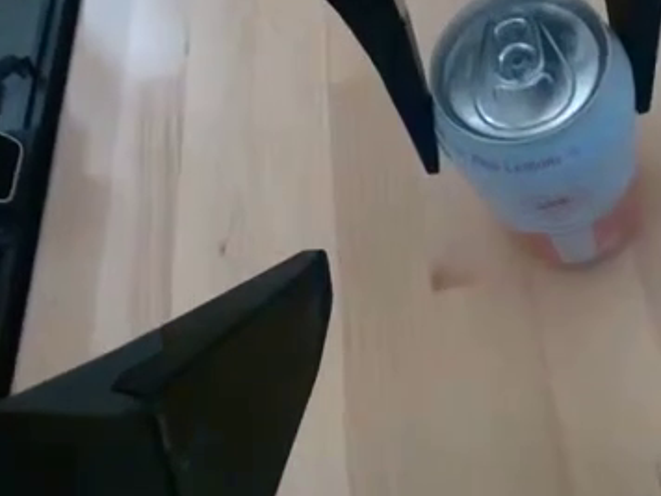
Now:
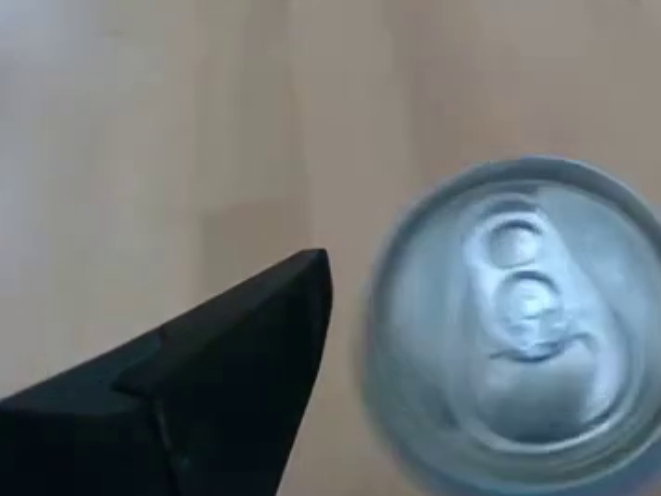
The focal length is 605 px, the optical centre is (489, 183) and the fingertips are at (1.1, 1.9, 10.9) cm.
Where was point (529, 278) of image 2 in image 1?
[518, 48]
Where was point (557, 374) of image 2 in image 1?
[532, 95]
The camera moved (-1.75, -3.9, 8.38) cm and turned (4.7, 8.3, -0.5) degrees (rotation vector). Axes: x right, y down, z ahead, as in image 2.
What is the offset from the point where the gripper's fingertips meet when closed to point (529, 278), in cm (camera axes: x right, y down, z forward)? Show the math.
Same point in image 1: (518, 48)
Lens distortion: small
Without the rotation = (518, 48) rotated by (-4.7, -8.3, 0.5) degrees = (431, 99)
Shift in y = 99 - 278 = -179 px
Pixels from centre = 99 - 183 = -84 px
Depth = (focal length · move down - pixels from centre · move ahead) / shift = (605 · (-3.9) - (-84) · 8.38) / (-179) = (-2359.5 - (-703.92)) / (-179) = -1655.58 / (-179) = 9.2 cm
Right of the camera = (x - centre x) · depth / focal length = (529 - 489) · 9.2 / 605 = 0.6 cm
Down from the camera = (y - centre y) · depth / focal length = (278 - 183) · 9.2 / 605 = 1.4 cm
Offset = (right, down, depth) - fingertips = (0.6, 1.4, 9.2) - (1.1, 1.9, 10.9) = (-0.5, -0.5, -1.7) cm
Would closing now pinch that exact spot? yes
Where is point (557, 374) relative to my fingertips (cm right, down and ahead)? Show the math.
Same point in image 1: (532, 95)
Lens distortion: small
Without the rotation = (532, 95) rotated by (-4.7, -8.3, 0.5) degrees = (445, 145)
Shift in y = 145 - 374 = -229 px
Pixels from centre = 145 - 183 = -38 px
Depth = (focal length · move down - pixels from centre · move ahead) / shift = (605 · (-3.9) - (-38) · 8.38) / (-229) = (-2359.5 - (-318.44)) / (-229) = -2041.06 / (-229) = 8.9 cm
Right of the camera = (x - centre x) · depth / focal length = (557 - 489) · 8.9 / 605 = 1.0 cm
Down from the camera = (y - centre y) · depth / focal length = (374 - 183) · 8.9 / 605 = 2.8 cm
Offset = (right, down, depth) - fingertips = (1.0, 2.8, 8.9) - (1.1, 1.9, 10.9) = (-0.1, 0.9, -2.0) cm
Would closing now pinch that exact spot? yes
